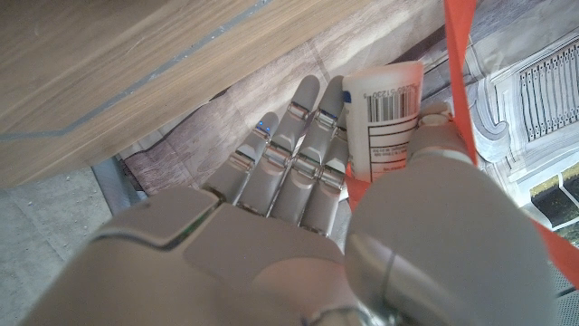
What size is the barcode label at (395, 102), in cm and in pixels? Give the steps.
Real span ≈ 2.1 cm
Edges: (368, 108), (416, 99)
Apparent span = √((416 - 368)² + (108 - 99)²) = 49 px
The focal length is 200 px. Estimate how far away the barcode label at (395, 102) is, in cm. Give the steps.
Depth = focal length · real span / apparent span = 200 · 2.1 / 49 = 8.6 cm
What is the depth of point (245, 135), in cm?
54.9
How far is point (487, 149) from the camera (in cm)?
54.9
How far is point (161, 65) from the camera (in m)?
0.266
